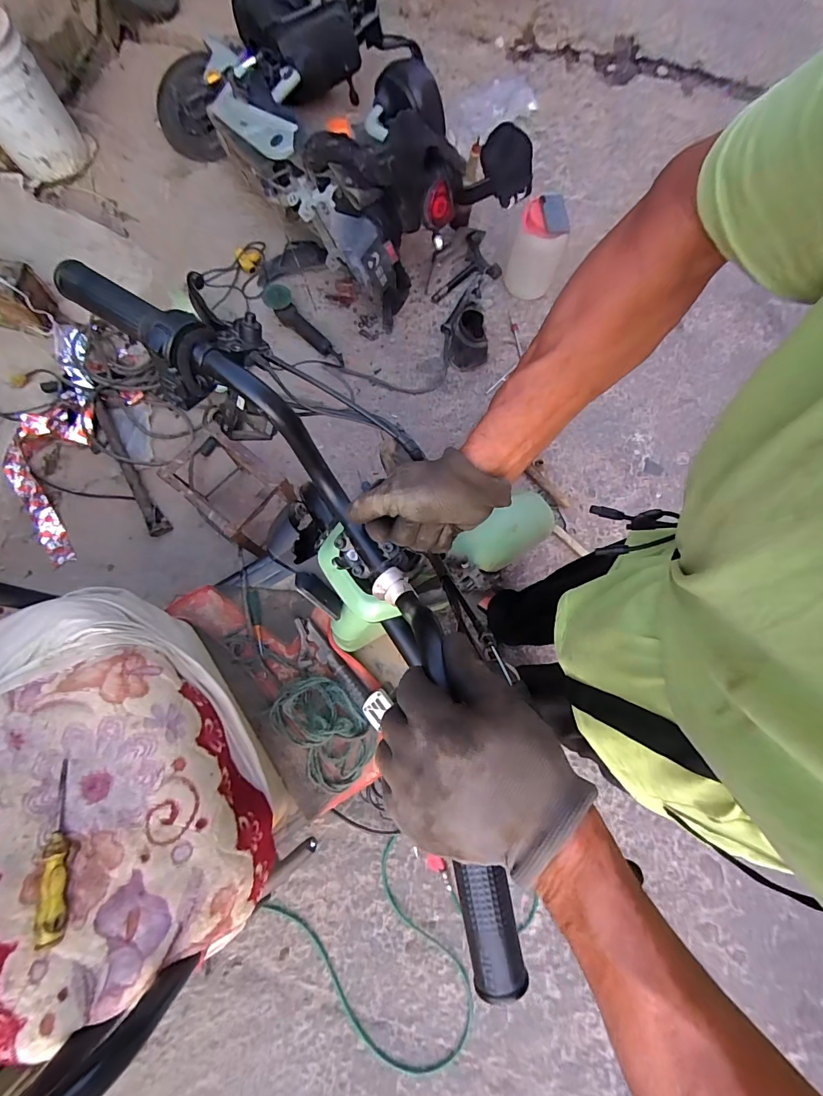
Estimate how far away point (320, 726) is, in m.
0.92
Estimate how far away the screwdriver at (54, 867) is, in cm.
55.9
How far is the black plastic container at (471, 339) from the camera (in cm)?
150.4
